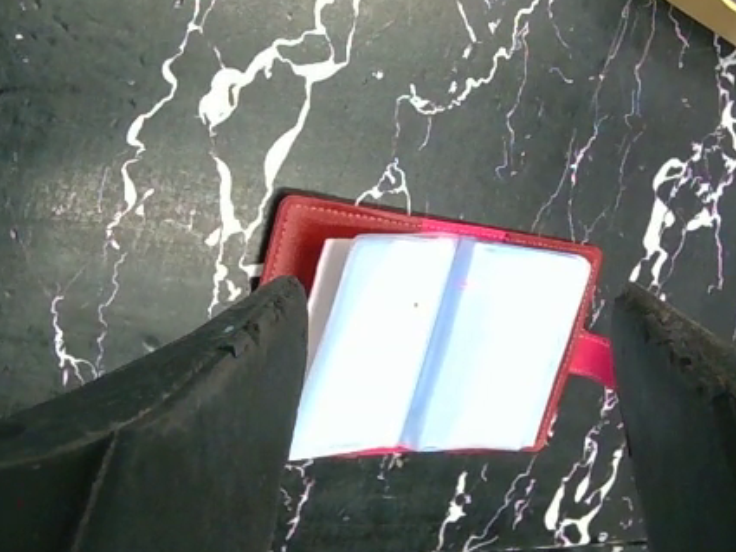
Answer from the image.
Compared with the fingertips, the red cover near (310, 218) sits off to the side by 0.06m to the left.
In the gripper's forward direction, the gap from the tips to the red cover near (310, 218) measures 0.09m.
